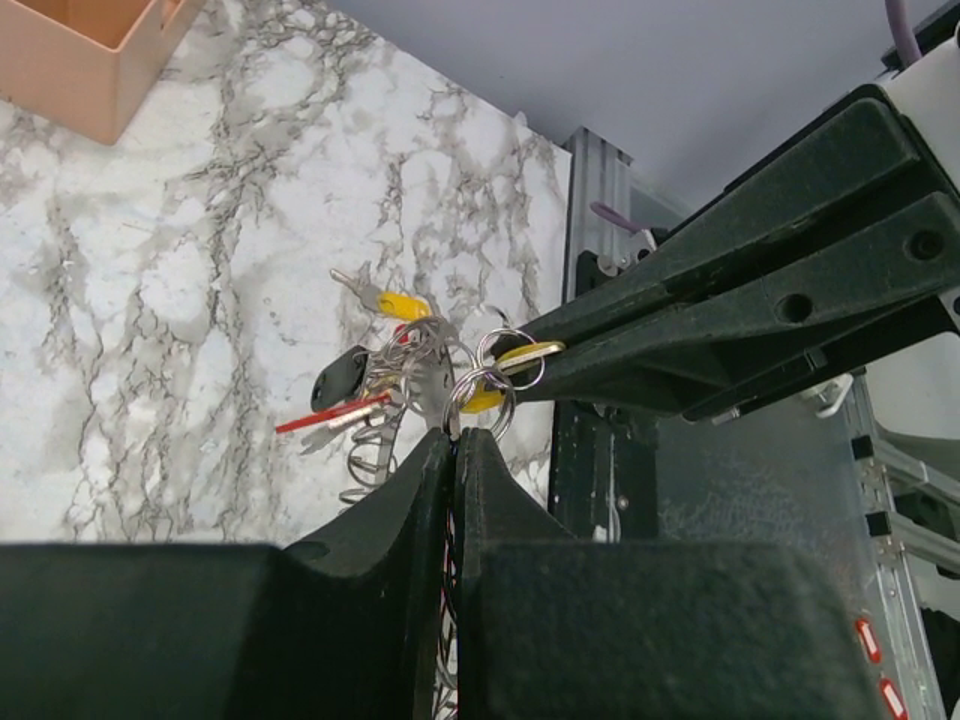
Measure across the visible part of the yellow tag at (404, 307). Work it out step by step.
True span ~ 4.5 cm
Opposite edges: (379, 301), (428, 314)
Span in the image = sqrt((428 - 379)**2 + (314 - 301)**2) = 51 px
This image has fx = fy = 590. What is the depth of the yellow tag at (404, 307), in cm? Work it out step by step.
Distance = focal length * true span / span in the image = 590 * 4.5 / 51 = 52.1 cm
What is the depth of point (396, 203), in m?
0.56
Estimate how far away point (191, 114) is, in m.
0.48
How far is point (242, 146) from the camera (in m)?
0.49
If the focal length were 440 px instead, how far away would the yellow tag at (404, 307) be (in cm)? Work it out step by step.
Distance = focal length * true span / span in the image = 440 * 4.5 / 51 = 38.8 cm
